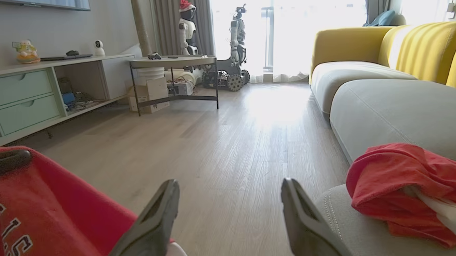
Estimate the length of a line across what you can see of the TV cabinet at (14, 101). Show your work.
Actual size ≈ 41.0 cm
Opposite edges: (10, 67), (20, 137)
Size in pixels = √((20 - 10)² + (137 - 67)²) = 71 px
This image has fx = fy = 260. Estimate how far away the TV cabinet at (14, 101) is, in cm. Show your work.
Distance from the camera = focal length · actual size / size in pixels = 260 · 41.0 / 71 = 150.1 cm
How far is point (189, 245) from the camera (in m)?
0.843
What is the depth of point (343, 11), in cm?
359.7
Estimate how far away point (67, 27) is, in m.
2.260
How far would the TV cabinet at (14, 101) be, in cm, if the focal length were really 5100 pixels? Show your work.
Distance from the camera = focal length · actual size / size in pixels = 5100 · 41.0 / 71 = 2945.1 cm
